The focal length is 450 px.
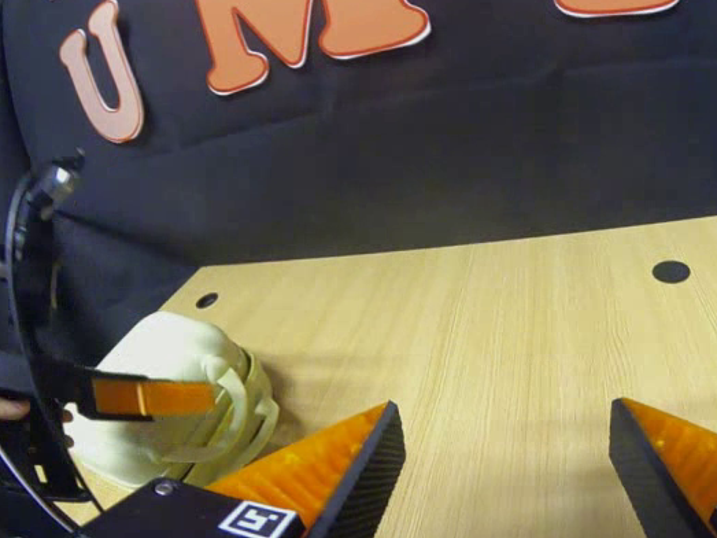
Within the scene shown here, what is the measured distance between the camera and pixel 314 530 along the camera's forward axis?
0.089 meters

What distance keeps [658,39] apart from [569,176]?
0.858ft

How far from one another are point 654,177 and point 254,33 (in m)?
0.641

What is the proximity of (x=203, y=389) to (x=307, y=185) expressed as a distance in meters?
0.465

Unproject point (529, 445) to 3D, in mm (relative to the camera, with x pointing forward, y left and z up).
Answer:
(375, -152, -200)

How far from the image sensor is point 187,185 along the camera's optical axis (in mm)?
810

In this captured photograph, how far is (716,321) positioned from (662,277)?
0.115 metres

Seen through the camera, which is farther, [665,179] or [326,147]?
[326,147]

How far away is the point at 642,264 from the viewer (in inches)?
20.27

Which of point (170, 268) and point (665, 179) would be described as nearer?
point (665, 179)

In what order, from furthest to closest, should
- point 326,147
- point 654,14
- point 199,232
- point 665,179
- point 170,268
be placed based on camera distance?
1. point 170,268
2. point 199,232
3. point 326,147
4. point 665,179
5. point 654,14

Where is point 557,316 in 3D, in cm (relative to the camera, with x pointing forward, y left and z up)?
(50.7, -24.4, -7.2)

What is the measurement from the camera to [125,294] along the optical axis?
3.462ft

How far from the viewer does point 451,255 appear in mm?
712

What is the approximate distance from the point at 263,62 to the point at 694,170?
66.8cm

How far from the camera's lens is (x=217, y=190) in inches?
31.28

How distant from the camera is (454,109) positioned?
54.7 centimetres

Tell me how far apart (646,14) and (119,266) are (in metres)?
1.201

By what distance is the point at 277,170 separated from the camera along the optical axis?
722 mm

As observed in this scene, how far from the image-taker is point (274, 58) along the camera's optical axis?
568 mm

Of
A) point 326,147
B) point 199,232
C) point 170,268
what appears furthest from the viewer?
point 170,268

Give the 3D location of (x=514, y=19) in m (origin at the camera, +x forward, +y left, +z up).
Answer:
(0.428, -0.170, 0.343)

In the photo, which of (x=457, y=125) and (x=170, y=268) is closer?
(x=457, y=125)
